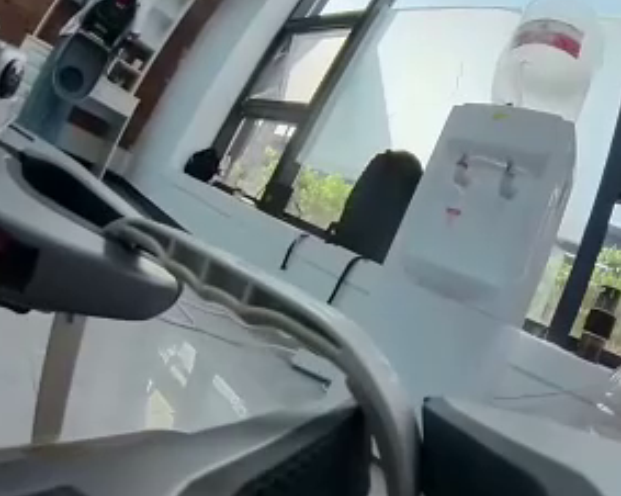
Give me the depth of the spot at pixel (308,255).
Approximately 1.32 m
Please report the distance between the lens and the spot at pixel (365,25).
Approximately 1.95 m
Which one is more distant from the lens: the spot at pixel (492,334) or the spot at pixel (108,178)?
The spot at pixel (108,178)
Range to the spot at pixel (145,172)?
Approximately 2.76 m
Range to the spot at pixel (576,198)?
Approximately 0.97 m
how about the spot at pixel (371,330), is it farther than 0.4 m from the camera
Yes
